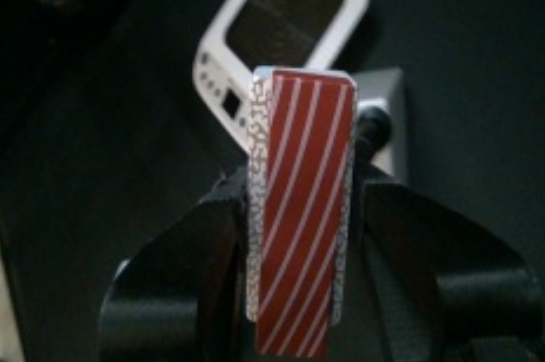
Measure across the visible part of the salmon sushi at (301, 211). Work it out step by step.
Real size ~ 3.1 cm
Opposite edges: (251, 210), (349, 213)
Size in pixels = sqrt((349 - 251)**2 + (213 - 210)**2) = 98 px
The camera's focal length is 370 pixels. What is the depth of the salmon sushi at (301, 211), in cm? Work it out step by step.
Depth = focal length * real size / size in pixels = 370 * 3.1 / 98 = 11.7 cm
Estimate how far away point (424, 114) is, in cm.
35.9
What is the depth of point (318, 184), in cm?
11.5
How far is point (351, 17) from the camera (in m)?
0.389
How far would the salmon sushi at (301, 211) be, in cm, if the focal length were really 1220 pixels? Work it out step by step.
Depth = focal length * real size / size in pixels = 1220 * 3.1 / 98 = 38.6 cm
